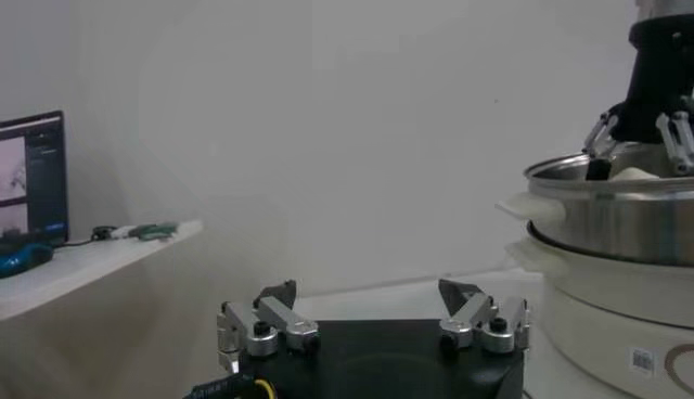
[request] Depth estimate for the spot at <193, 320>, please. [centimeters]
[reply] 79.9
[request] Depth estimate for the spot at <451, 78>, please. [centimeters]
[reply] 66.0
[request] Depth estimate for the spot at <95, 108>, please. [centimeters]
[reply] 74.6
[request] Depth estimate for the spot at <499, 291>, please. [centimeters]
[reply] 61.5
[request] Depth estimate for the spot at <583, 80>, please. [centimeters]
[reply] 63.5
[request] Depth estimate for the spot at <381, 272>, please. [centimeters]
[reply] 73.7
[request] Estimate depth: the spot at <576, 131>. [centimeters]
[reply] 65.1
